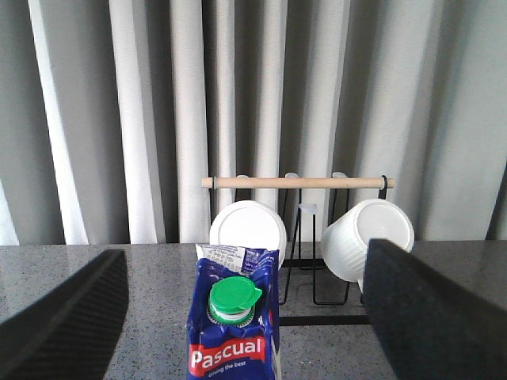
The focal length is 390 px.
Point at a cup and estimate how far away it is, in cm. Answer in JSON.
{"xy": [374, 218], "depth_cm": 44.8}
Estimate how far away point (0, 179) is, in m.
0.607
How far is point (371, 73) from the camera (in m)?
0.611
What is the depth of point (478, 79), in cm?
60.8
